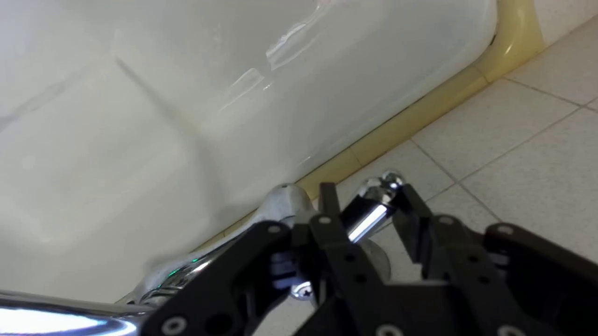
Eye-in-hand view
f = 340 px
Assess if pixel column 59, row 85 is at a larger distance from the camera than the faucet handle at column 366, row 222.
Yes
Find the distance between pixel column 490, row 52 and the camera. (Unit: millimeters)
Approximately 356 millimetres
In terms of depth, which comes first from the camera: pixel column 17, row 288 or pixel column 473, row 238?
Pixel column 473, row 238
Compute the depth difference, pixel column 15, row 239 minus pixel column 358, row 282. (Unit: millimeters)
Approximately 436 millimetres
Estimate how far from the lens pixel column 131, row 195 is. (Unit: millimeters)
Approximately 542 millimetres
